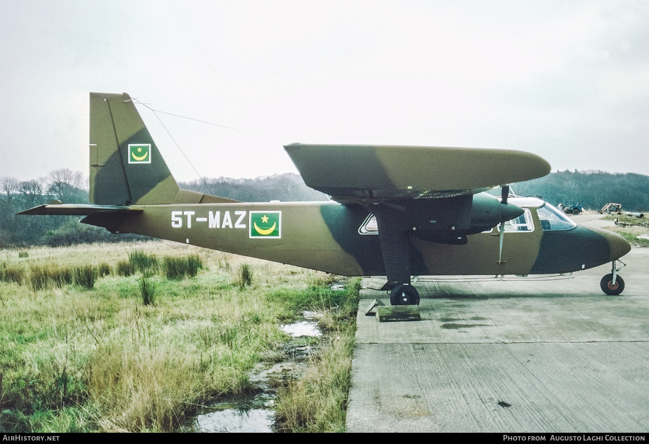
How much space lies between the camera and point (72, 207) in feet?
23.6

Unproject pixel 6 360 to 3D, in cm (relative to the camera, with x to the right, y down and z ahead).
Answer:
(-386, 168, 520)

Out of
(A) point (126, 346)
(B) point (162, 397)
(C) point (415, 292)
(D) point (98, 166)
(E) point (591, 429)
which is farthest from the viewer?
(D) point (98, 166)

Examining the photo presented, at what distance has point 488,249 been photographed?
7.96 metres

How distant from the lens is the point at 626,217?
31578 mm

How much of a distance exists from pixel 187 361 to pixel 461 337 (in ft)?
10.9

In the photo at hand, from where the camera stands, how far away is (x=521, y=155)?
16.0 ft

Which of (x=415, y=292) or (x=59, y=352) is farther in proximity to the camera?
(x=415, y=292)

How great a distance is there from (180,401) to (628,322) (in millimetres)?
5890

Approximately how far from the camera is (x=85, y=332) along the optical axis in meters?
6.27

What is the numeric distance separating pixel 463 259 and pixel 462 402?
186 inches

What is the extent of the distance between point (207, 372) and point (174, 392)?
1.70ft

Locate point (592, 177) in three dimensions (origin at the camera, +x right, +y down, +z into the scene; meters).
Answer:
(29.32, -4.84, 46.88)

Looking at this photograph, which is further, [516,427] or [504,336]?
[504,336]

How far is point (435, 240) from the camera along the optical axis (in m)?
7.46

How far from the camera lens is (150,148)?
28.0 ft

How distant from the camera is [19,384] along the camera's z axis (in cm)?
450

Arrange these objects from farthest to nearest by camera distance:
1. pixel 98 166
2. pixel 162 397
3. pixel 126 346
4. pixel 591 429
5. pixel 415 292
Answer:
pixel 98 166, pixel 415 292, pixel 126 346, pixel 162 397, pixel 591 429

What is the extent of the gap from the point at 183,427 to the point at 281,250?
4.72 m

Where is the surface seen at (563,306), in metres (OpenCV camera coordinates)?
(4.00, 1.41, 7.18)

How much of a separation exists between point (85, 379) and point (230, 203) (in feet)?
14.0

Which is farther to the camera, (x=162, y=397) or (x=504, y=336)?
(x=504, y=336)

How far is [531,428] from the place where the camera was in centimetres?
310
